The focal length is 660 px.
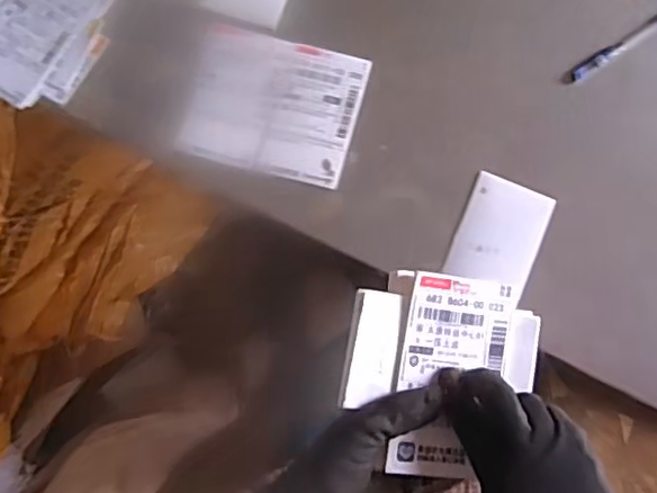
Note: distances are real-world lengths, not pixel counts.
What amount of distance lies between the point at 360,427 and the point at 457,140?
0.284 meters

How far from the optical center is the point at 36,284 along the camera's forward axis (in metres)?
1.066

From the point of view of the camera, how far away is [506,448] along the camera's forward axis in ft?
1.361

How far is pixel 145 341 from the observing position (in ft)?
4.500

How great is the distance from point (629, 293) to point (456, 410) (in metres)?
0.252

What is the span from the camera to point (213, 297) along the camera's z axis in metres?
1.387

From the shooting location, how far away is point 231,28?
2.096ft

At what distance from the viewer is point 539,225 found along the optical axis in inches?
23.24

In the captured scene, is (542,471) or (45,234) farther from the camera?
(45,234)

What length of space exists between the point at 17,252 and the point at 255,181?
19.73 inches

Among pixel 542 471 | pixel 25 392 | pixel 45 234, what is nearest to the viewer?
pixel 542 471

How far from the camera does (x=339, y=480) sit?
0.443m

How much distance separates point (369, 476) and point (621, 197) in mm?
333

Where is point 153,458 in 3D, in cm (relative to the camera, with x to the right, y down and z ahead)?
(-29.7, 37.2, 138.5)

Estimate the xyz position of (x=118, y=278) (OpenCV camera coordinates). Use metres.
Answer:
(-0.337, 0.042, 1.240)

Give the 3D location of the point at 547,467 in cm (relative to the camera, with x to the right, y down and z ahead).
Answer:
(13.4, 13.2, 40.3)

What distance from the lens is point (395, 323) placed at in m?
0.466

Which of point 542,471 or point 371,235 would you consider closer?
point 542,471

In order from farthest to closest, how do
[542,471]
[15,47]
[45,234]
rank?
[45,234] > [15,47] > [542,471]

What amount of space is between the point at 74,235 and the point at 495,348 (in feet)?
2.447

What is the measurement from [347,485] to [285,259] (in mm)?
955

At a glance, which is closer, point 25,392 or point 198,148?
point 198,148

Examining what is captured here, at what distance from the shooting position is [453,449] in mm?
457
